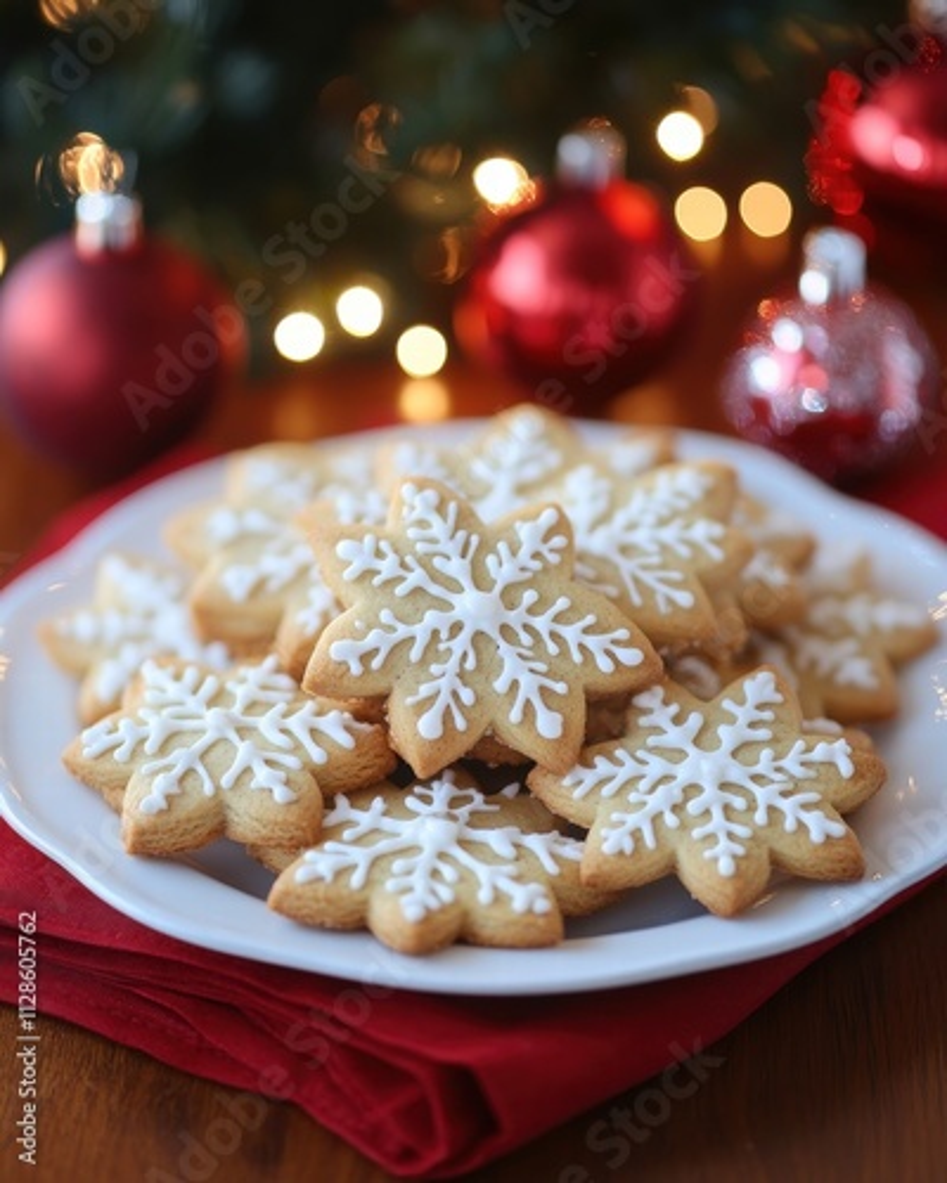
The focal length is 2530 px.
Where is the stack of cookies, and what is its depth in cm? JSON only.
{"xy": [491, 682], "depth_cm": 56.1}
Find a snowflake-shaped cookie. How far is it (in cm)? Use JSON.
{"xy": [718, 796], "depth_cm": 55.1}
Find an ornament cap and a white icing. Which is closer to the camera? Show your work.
Ornament cap: at (832, 266), depth ≈ 71.5 cm
White icing: at (472, 613), depth ≈ 56.9 cm
Compare the depths: 56.9 < 71.5
Closer to the camera: white icing
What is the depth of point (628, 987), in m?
0.538
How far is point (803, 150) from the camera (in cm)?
81.9
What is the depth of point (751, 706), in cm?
57.1
